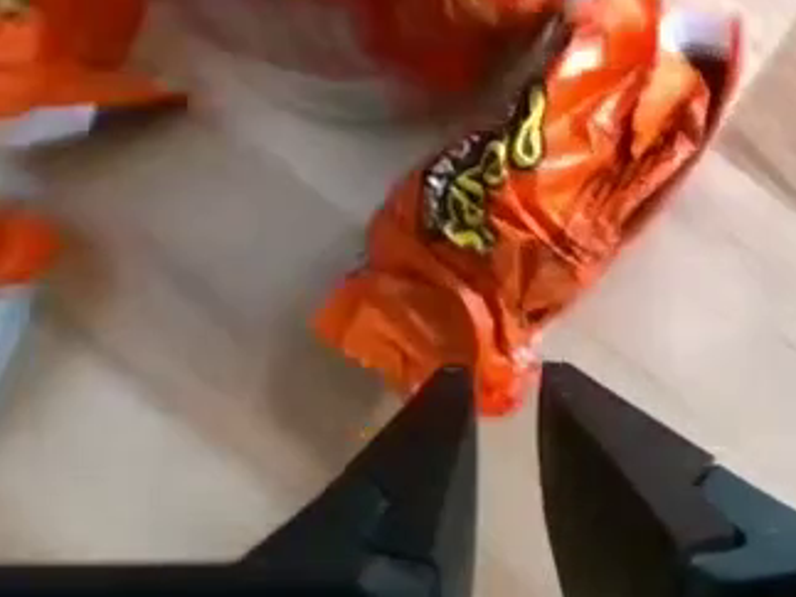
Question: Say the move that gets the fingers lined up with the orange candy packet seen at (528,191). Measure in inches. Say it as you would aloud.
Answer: Right: zero inches and up: one inch.

